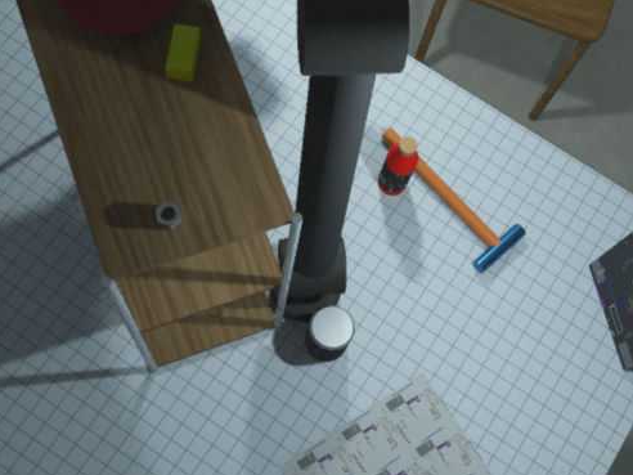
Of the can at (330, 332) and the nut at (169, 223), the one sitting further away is the can.
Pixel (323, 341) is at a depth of 139 centimeters.
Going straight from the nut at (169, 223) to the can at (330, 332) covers 50 centimeters.
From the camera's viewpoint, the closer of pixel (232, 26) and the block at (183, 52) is the block at (183, 52).
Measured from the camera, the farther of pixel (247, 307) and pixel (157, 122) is pixel (247, 307).
